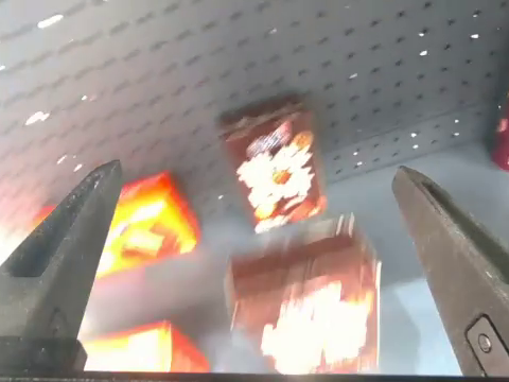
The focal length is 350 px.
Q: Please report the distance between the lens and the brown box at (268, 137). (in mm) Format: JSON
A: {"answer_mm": 353}
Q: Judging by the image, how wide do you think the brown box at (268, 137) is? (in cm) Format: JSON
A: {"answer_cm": 9}
